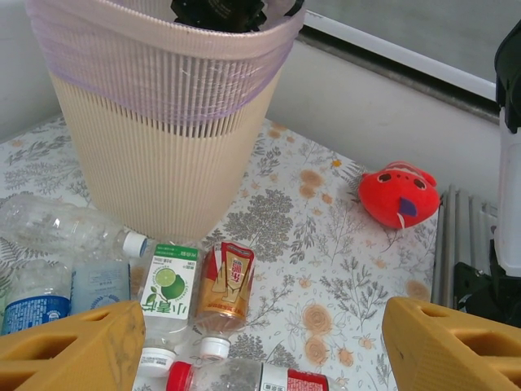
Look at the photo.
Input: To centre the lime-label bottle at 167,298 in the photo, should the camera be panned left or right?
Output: left
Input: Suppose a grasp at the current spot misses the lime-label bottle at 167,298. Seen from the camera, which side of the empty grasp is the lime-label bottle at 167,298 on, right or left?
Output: left
